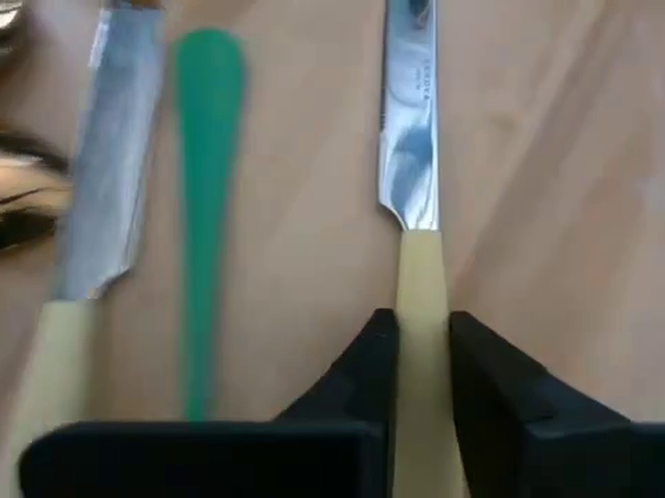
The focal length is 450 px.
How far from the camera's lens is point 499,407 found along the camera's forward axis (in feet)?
0.193

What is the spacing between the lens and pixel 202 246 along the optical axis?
0.111 metres

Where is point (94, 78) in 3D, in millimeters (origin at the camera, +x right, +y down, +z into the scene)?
(-61, -44, 120)

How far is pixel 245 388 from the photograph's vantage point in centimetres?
10.4

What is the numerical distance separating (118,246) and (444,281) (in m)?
0.077

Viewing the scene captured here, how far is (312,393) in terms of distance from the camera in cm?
6.5

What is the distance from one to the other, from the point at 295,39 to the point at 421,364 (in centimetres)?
9.2

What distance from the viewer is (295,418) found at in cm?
5.8

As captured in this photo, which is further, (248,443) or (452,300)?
(452,300)

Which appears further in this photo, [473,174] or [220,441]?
[473,174]

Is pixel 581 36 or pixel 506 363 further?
pixel 581 36

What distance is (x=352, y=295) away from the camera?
10.8 cm

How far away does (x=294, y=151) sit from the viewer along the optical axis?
11.6cm

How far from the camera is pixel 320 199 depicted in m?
0.113

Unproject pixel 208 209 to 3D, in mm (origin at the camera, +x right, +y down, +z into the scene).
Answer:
(-30, -10, 113)

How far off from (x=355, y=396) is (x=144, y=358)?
6.3 centimetres

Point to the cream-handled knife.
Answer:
(412,139)

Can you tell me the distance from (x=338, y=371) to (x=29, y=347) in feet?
0.253
